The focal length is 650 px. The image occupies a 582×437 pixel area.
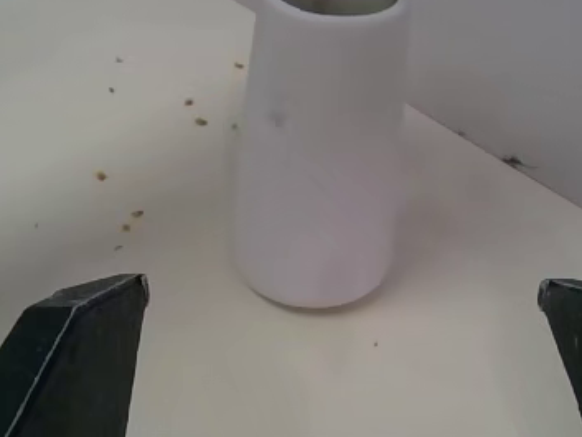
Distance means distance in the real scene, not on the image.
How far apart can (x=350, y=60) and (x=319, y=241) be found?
0.266 feet

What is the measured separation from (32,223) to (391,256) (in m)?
0.187

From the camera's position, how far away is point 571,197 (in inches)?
15.69

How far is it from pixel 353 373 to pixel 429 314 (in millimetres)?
54

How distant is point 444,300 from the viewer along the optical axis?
1.061ft

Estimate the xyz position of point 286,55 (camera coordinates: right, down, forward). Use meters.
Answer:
(-0.002, -0.059, 0.236)

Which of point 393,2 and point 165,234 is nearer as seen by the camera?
point 393,2

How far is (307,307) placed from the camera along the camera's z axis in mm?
310

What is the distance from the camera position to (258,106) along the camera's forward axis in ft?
0.842

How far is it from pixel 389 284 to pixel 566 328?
9.21 inches

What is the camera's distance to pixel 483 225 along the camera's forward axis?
0.370 metres

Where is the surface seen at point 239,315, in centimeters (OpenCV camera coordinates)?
(-2.4, 4.6, 30.5)

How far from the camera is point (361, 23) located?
0.226m

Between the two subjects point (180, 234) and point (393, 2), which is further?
point (180, 234)

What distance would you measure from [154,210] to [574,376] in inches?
11.36

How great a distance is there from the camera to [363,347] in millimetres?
298

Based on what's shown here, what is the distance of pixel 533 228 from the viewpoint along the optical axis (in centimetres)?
37.1

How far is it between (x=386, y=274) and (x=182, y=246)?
10.6 centimetres

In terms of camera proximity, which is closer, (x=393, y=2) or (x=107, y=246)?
(x=393, y=2)

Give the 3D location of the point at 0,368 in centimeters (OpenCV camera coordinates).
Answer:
(-3.0, 1.5, 6.6)

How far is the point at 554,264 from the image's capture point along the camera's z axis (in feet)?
1.143
